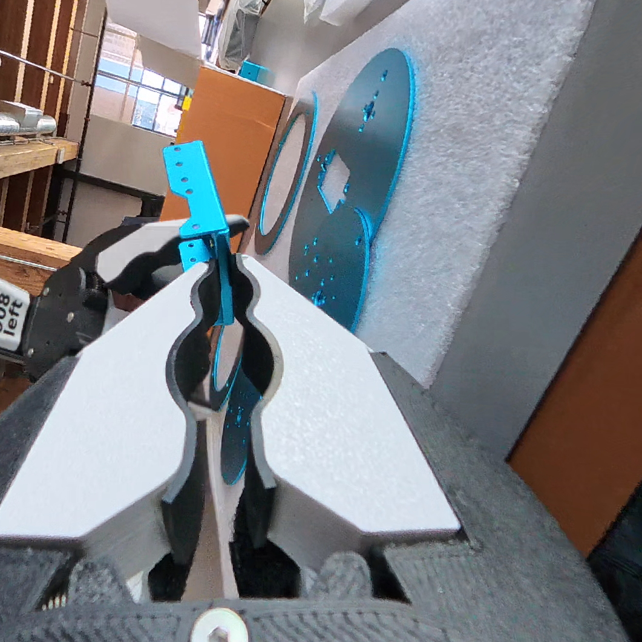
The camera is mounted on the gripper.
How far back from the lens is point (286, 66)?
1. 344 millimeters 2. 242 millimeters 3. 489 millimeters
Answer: 3. 489 millimeters
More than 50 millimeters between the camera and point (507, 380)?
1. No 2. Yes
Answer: 2. Yes
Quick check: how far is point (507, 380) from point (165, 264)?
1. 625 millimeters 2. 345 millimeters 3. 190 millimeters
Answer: 3. 190 millimeters
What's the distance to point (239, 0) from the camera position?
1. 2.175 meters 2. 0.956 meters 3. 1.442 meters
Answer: 2. 0.956 meters
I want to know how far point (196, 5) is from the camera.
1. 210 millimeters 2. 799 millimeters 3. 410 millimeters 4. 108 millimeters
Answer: 3. 410 millimeters
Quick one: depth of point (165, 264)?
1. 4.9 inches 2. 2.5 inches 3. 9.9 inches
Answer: 3. 9.9 inches
